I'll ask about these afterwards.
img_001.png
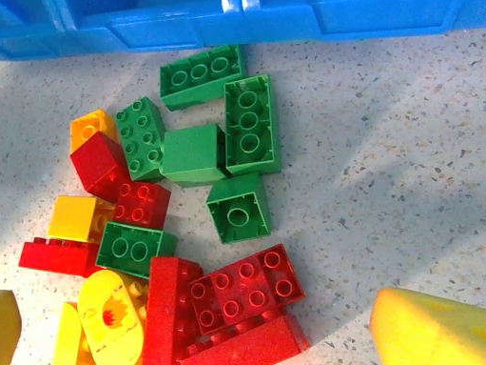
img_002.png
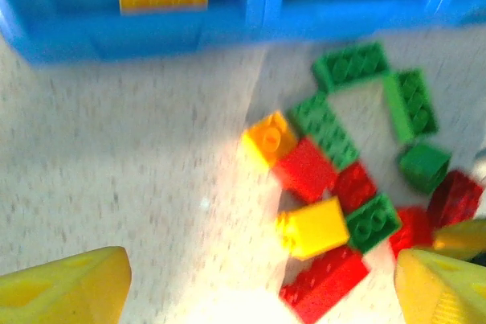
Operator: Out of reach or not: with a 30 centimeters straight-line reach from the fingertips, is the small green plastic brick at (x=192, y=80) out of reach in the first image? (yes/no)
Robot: No
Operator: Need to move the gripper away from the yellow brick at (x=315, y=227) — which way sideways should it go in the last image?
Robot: left
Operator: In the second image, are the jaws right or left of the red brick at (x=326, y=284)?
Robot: left
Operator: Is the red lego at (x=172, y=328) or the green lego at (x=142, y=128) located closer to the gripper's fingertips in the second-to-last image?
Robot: red lego
